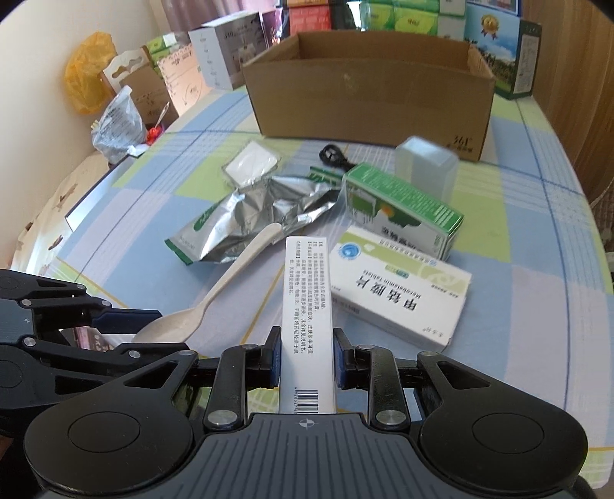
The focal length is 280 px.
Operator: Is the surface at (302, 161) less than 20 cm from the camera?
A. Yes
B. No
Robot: B.
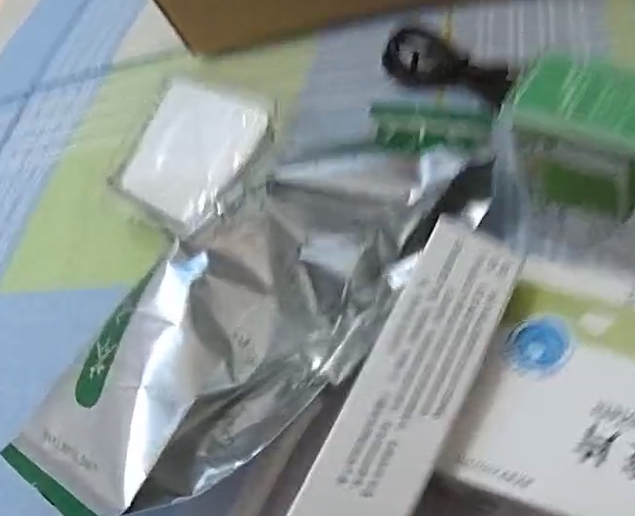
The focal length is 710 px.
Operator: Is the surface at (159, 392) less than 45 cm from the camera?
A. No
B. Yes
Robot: B.
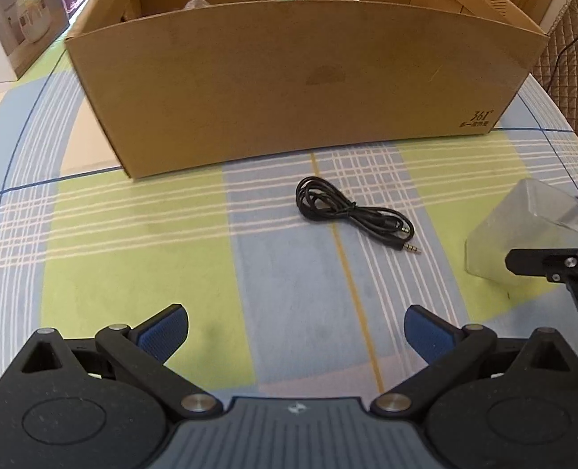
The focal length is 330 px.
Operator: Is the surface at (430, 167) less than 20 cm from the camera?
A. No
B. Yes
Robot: A.
